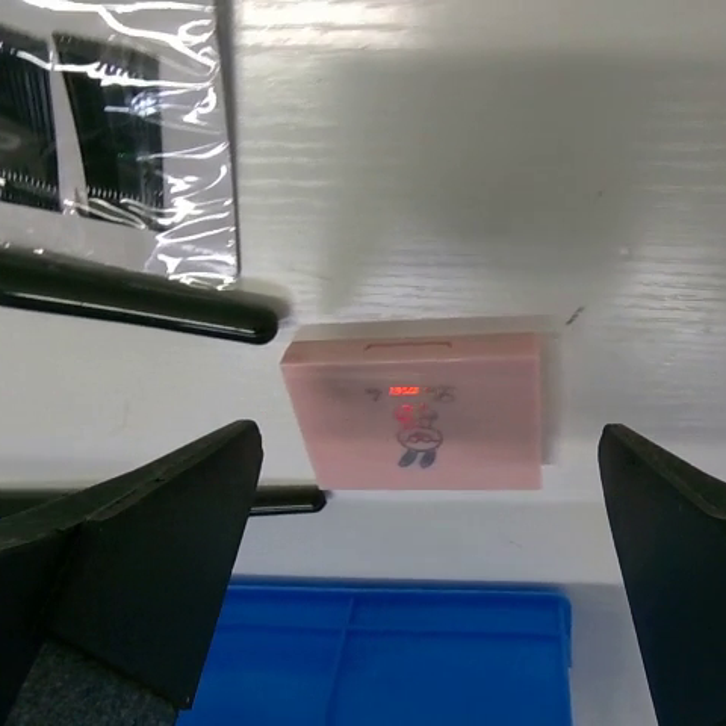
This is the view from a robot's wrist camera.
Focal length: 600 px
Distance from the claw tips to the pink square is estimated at 26 millimetres.
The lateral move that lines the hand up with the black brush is 85 millimetres left.
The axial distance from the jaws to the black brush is 34 millimetres.
